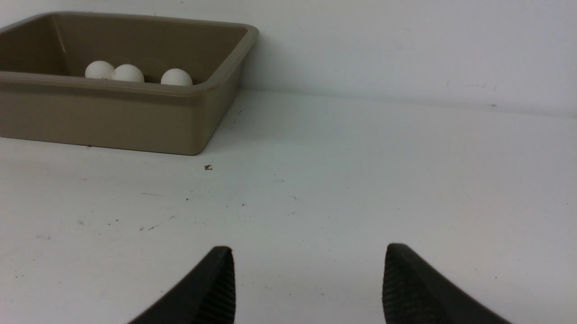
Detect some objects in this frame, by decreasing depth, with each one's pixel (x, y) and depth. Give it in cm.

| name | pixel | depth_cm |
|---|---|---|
| brown plastic bin | [195, 66] | 56.3 |
| white ball | [101, 69] | 54.2 |
| white ball | [128, 72] | 53.5 |
| white ball | [173, 76] | 53.1 |

